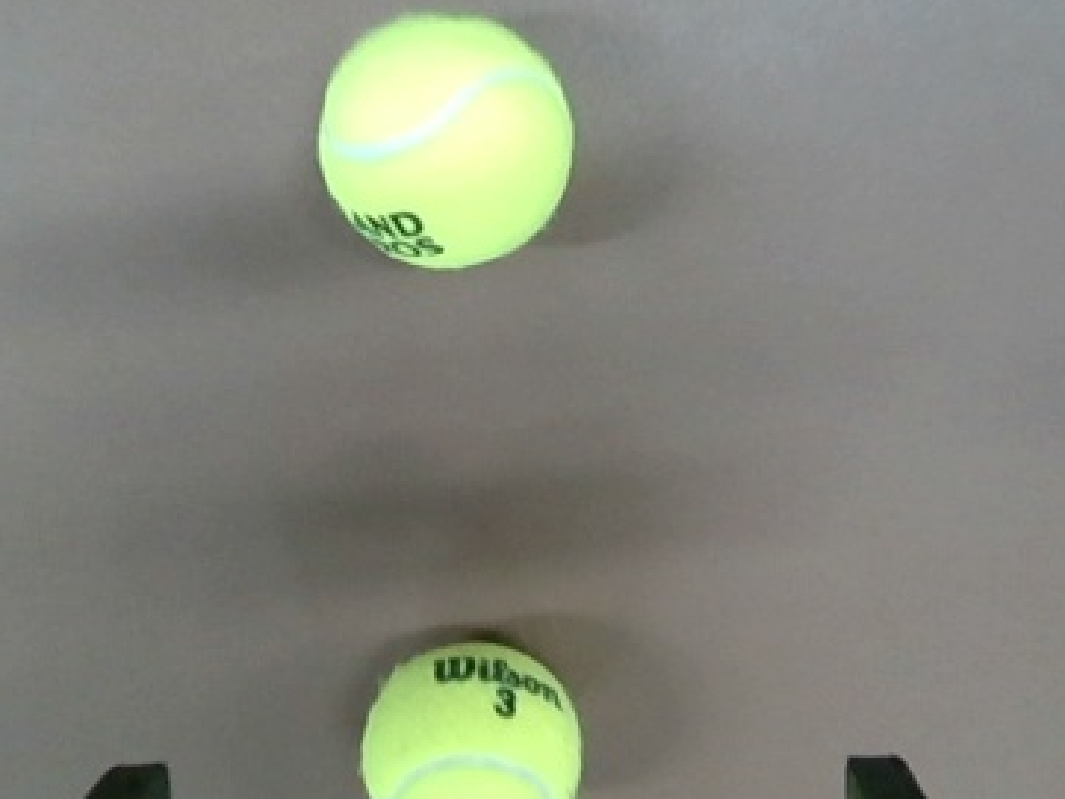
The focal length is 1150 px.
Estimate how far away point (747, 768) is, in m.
0.385
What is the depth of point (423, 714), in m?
0.345
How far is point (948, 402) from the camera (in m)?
0.348
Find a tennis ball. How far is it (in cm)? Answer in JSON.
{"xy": [443, 140], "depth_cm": 27.5}
